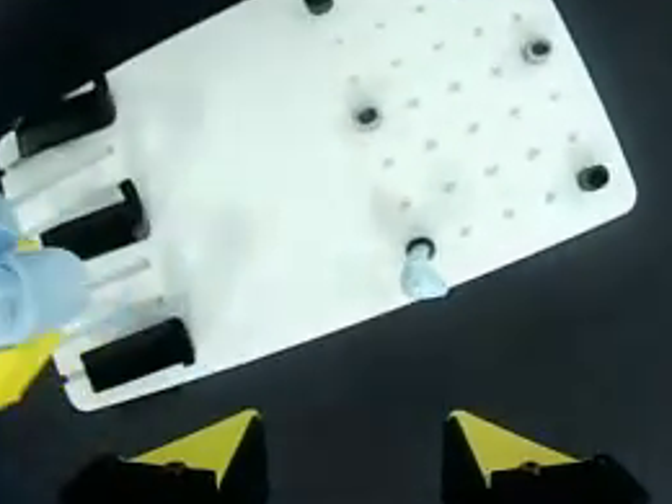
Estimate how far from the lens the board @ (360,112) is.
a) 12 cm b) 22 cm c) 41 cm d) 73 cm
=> b
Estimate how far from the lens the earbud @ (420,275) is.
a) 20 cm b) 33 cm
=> a
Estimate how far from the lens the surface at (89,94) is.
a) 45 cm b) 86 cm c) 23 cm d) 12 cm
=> c
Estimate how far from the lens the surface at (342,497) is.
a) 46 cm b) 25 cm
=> b
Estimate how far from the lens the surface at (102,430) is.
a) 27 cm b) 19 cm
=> a
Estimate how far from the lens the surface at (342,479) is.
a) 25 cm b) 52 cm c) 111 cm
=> a
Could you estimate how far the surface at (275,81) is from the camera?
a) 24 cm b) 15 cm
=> a
